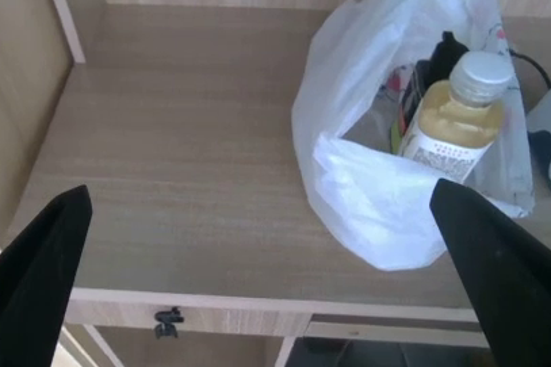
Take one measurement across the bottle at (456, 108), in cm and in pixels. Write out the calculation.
Real span ≈ 6.1 cm
Opposite edges: (426, 93), (498, 129)
Span in pixels = √((498 - 426)² + (129 - 93)²) = 80 px
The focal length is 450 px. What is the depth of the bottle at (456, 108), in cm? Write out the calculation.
Depth = focal length · real span / span in pixels = 450 · 6.1 / 80 = 34.3 cm
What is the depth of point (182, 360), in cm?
95.9
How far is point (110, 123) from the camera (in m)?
0.53
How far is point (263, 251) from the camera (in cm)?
43.7
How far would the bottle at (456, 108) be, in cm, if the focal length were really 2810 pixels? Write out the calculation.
Depth = focal length · real span / span in pixels = 2810 · 6.1 / 80 = 214.3 cm
